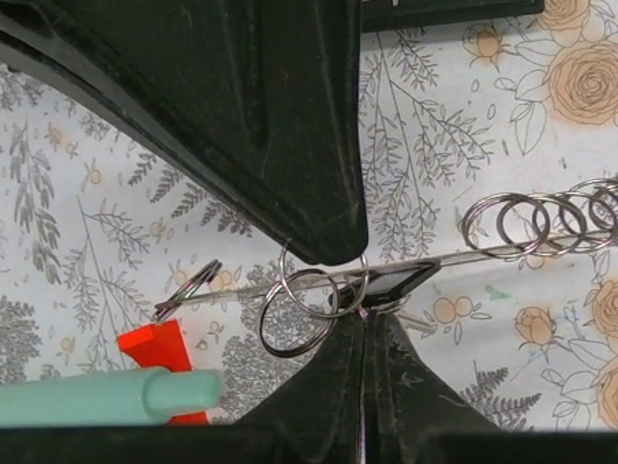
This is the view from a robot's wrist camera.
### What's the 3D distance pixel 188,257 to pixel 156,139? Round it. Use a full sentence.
Measured in 3D, the distance from pixel 188,257 to pixel 156,139 is 0.23m.

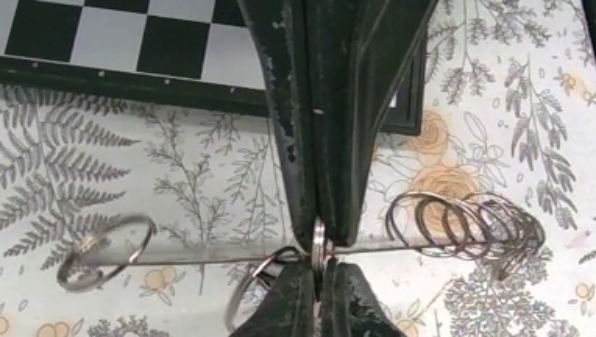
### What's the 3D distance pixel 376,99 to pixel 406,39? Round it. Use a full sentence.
Measured in 3D, the distance from pixel 376,99 to pixel 406,39 is 0.02m.

